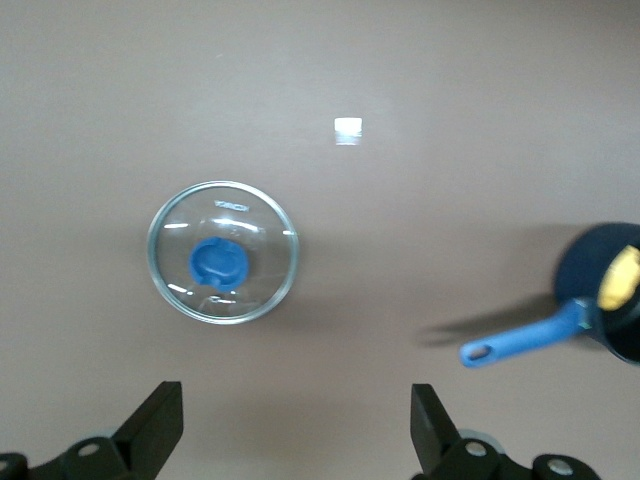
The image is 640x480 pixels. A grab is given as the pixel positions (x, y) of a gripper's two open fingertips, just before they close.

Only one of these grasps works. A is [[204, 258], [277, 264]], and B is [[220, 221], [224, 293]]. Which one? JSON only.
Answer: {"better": "B", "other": "finger_hits_object"}

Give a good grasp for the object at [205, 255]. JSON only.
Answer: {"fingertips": [[189, 238], [254, 276]]}

